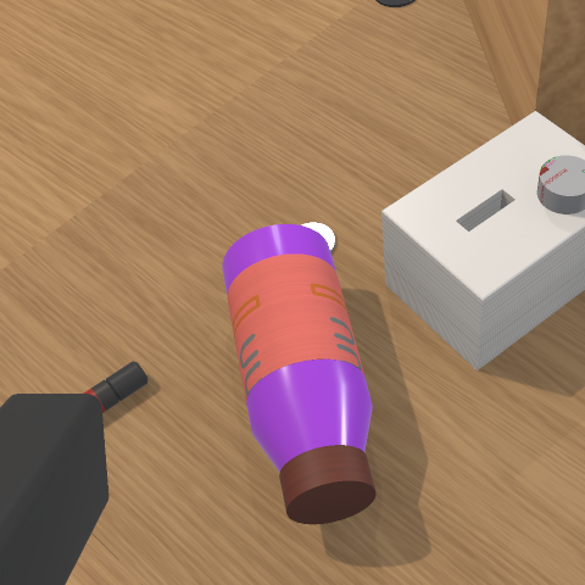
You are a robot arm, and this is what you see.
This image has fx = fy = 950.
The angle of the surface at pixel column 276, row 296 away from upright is 81°.
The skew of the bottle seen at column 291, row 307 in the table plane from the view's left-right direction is 80°.
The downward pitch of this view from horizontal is 53°.
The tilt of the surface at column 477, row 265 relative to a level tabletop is 0°.
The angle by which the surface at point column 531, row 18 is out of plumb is 0°.
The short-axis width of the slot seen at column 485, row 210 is 0.7 cm.
